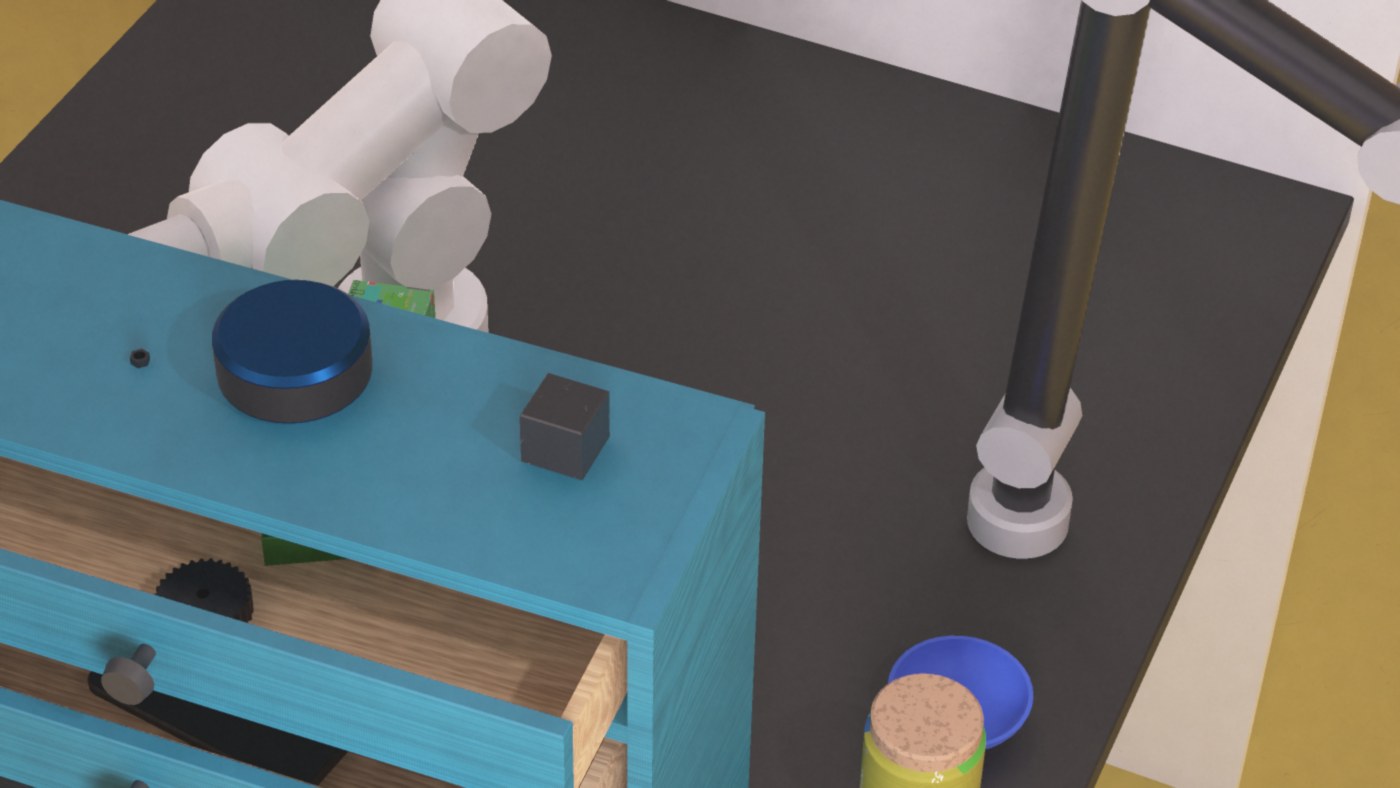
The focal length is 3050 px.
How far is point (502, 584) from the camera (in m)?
1.57
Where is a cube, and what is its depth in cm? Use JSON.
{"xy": [565, 426], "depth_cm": 159.7}
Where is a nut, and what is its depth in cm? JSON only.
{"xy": [137, 355], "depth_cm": 167.9}
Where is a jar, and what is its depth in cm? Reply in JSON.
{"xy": [923, 736], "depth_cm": 189.2}
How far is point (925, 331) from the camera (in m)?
2.33
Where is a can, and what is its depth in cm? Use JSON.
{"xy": [292, 351], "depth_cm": 163.6}
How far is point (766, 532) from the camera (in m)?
2.18
